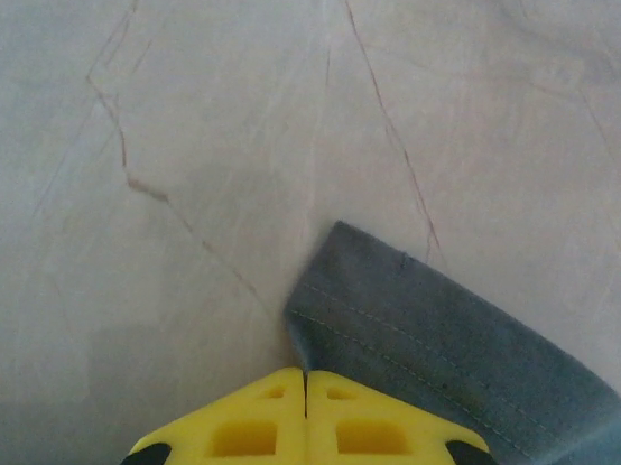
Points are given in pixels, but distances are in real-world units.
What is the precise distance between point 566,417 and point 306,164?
0.084 metres

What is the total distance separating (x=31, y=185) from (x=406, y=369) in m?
0.086

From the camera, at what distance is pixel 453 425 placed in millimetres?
68

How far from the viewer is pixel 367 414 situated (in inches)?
2.81

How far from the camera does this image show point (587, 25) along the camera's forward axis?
10.7 cm

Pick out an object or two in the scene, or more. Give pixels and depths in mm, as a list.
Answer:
- sleeve hem (422,345): 98 mm

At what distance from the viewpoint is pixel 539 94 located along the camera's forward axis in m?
0.105

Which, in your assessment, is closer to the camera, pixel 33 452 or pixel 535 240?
pixel 33 452

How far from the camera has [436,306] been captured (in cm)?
9.8

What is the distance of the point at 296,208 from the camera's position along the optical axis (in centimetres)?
9.5

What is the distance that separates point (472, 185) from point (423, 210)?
1.4 cm

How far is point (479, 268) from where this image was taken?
0.104 metres

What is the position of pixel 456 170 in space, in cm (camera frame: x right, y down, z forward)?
(3.4, -1.4, 10.2)

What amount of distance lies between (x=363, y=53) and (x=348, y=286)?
0.051 metres

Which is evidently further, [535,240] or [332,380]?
[535,240]

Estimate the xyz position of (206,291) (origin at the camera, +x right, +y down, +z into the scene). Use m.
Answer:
(-0.022, 0.012, 0.092)

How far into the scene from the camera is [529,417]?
100 millimetres
